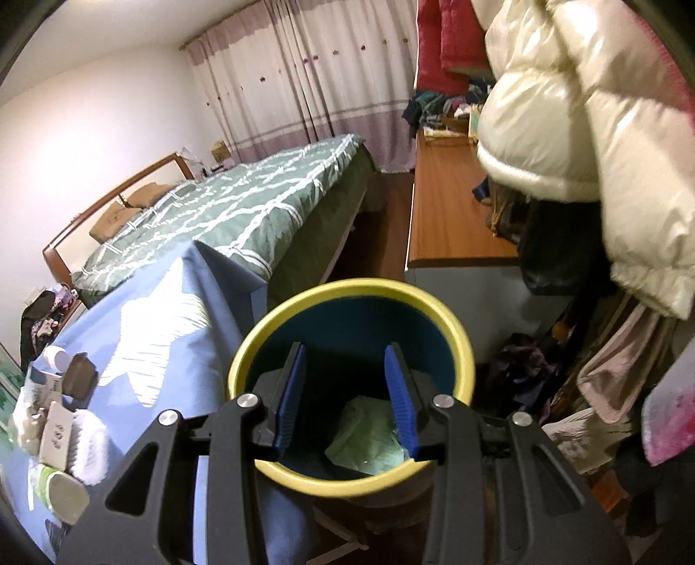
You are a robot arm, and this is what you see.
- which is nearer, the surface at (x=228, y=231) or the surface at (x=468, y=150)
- the surface at (x=228, y=231)
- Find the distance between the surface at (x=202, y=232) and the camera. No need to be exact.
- around 103 cm
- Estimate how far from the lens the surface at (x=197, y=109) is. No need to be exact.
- around 254 cm
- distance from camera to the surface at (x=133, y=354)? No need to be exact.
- around 24 cm
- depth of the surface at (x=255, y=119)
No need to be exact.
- around 261 cm
